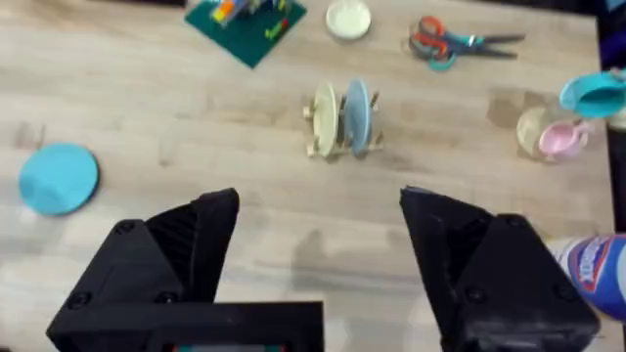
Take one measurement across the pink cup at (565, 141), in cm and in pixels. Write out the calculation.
Real span: about 5.8 cm
Edge pixels: (565, 121), (565, 157)
Span in pixels = 157 - 121 = 36 px
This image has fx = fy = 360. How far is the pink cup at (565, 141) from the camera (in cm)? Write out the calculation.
Distance from the camera = focal length * real span / span in pixels = 360 * 5.8 / 36 = 58.0 cm
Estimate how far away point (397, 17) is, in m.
0.669
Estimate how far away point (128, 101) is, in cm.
59.7
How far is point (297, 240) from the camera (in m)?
0.556
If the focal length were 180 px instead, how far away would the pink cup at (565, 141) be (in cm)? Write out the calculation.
Distance from the camera = focal length * real span / span in pixels = 180 * 5.8 / 36 = 29.0 cm
